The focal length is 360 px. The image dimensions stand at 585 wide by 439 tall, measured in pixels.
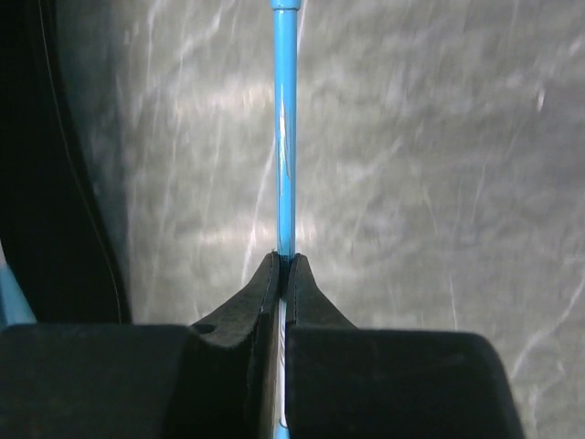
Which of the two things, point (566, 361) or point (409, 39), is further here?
point (566, 361)

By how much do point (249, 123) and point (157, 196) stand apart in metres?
0.098

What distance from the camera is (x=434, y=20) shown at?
8.48 inches

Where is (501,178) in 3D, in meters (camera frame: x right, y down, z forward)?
(0.131, -0.025, 0.231)

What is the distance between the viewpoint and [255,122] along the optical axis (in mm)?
254

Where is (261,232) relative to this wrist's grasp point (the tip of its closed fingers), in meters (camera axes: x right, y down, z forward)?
(-0.023, -0.007, 0.127)

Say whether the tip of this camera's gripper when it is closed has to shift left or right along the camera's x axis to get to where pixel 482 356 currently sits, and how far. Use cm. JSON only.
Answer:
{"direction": "right", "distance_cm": 2.2}

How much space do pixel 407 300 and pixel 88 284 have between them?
0.893ft

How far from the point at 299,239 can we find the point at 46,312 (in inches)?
8.99

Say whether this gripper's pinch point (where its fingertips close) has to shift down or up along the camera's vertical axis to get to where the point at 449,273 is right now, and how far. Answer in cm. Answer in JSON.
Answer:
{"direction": "down", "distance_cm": 2.1}

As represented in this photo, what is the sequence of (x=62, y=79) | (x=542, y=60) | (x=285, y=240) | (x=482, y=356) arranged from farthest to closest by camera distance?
(x=62, y=79), (x=542, y=60), (x=285, y=240), (x=482, y=356)

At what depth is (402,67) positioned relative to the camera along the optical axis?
0.741 ft

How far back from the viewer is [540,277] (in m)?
0.243

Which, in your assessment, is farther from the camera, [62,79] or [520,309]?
[62,79]

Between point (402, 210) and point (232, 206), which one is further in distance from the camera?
point (232, 206)

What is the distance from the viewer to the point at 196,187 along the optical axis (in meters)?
0.277

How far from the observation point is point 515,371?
0.868 ft

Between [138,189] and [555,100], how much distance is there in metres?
0.298

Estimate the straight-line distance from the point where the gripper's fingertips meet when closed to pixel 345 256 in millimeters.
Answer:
125

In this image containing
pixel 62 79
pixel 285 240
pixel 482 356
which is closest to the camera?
pixel 482 356

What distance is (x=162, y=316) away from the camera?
31.8 centimetres

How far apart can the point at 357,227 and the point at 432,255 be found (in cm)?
5.6

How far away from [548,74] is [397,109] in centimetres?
8.9

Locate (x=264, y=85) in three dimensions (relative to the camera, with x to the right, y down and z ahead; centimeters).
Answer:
(-2.4, -9.1, 24.6)

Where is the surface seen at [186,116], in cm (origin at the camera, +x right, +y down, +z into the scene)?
(-8.4, -7.4, 26.4)

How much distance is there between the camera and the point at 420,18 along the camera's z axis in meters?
0.217

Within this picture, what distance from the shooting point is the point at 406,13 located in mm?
218
